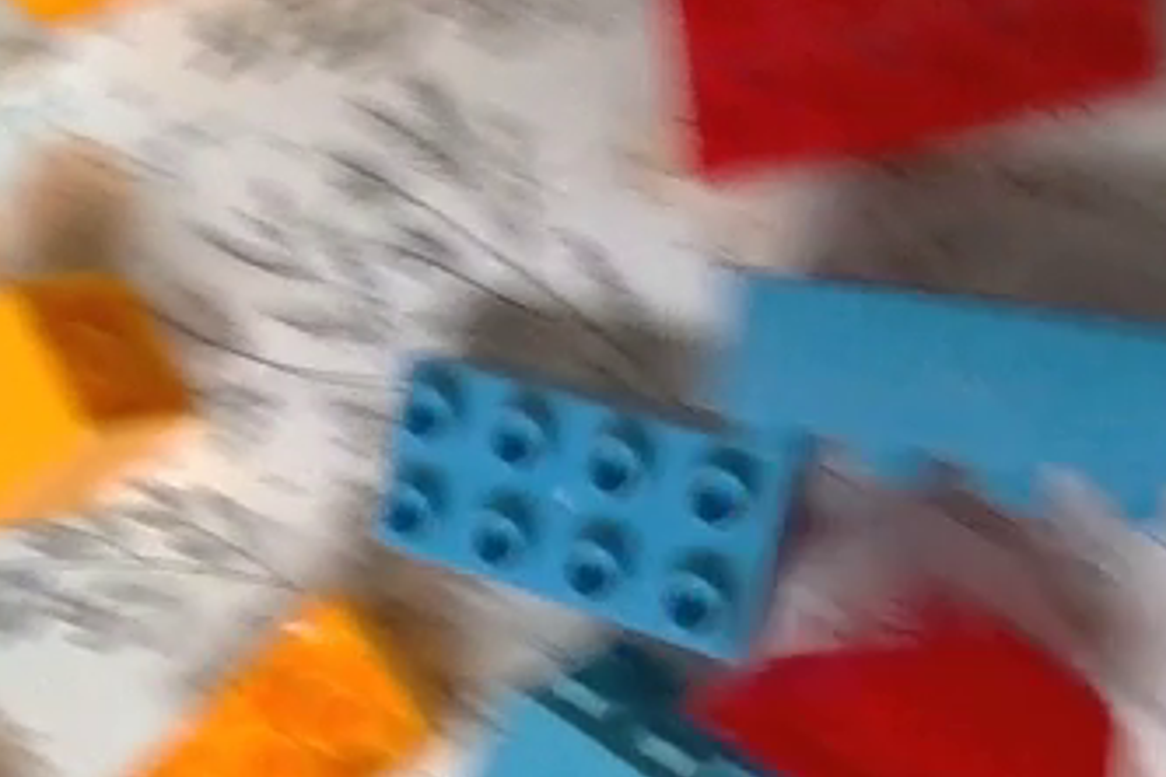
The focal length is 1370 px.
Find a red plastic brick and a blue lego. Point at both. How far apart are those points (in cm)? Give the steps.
Red plastic brick: pixel (982, 1), depth ≈ 17.1 cm
Blue lego: pixel (607, 509), depth ≈ 20.4 cm
Offset in the image plane ≈ 7.8 cm
Depth offset = 20.4 - 17.1 = 3.3 cm
Straight-line distance = √(offset in the image plane² + depth offset²) = √(7.8² + 3.3²) = 8.5 cm
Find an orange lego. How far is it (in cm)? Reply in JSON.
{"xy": [320, 719], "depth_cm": 23.1}
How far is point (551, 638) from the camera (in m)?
0.234
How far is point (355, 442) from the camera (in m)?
0.244
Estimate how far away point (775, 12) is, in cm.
18.3
